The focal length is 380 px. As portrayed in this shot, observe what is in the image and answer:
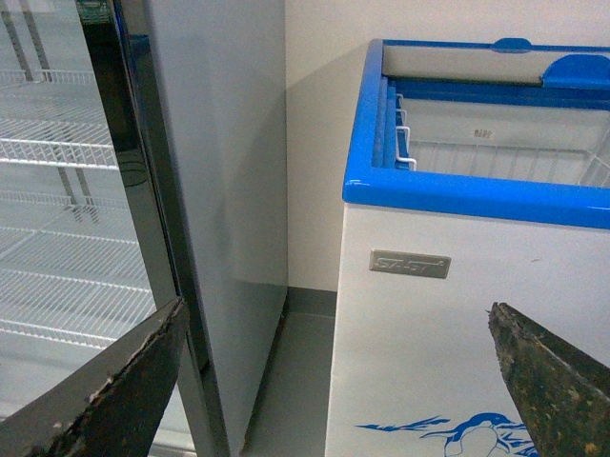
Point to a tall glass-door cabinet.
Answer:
(68, 189)

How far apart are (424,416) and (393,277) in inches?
8.34

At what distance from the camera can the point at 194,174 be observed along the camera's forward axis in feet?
1.404

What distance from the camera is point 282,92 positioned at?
77.7cm

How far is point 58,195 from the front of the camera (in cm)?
90.7

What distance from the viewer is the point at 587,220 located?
0.929 ft

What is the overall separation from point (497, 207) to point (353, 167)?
0.116m

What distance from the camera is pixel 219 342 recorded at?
0.581 metres

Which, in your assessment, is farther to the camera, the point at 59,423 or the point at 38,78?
the point at 38,78

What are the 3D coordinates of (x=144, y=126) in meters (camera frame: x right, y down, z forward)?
(-0.141, -0.095, 0.333)

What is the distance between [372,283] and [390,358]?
102 millimetres

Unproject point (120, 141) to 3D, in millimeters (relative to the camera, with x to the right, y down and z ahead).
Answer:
(-165, -83, 338)

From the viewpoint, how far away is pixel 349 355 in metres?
0.404

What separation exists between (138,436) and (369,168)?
27.0 cm

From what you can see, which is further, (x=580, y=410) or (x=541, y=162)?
(x=541, y=162)

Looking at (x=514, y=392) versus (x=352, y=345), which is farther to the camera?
(x=352, y=345)

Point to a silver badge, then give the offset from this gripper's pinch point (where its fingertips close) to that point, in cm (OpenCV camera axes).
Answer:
(409, 265), offset (8.3, 0.6, 23.3)

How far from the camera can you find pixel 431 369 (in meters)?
0.399

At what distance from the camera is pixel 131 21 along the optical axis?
291mm
